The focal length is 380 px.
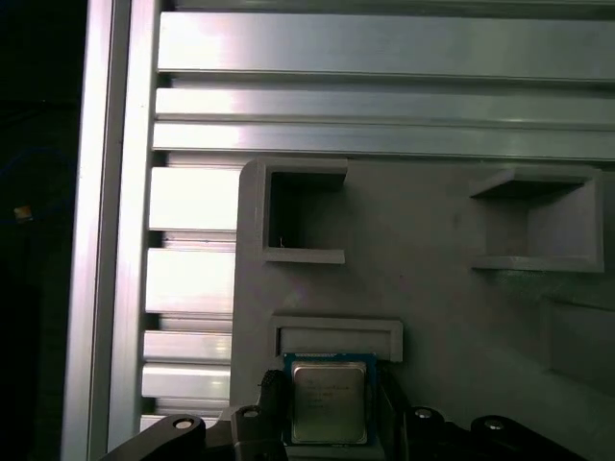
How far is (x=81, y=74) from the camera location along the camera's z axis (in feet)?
3.527

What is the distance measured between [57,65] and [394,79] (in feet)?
4.054

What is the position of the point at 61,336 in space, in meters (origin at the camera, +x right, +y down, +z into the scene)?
(-0.673, 0.278, 1.029)

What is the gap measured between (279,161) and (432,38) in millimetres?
113

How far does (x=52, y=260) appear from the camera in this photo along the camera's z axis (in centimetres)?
104.4

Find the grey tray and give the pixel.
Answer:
(431, 298)

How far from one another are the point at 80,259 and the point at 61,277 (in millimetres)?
1034

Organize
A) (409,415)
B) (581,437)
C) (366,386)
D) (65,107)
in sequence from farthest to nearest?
(65,107)
(581,437)
(366,386)
(409,415)

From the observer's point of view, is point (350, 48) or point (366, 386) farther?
point (350, 48)

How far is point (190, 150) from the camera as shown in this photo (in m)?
0.189

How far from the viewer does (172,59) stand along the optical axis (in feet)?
0.626

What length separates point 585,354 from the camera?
0.150 m

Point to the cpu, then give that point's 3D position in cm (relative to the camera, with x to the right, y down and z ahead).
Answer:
(329, 400), at (0.8, 6.4, 14.5)

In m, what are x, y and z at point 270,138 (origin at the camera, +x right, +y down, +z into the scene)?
(-0.019, -0.048, 0.188)

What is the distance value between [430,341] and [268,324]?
0.075 m

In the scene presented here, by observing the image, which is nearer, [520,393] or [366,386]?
[366,386]

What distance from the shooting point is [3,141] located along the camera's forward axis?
1.065 m

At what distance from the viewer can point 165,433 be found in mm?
98

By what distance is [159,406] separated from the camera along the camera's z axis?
183mm
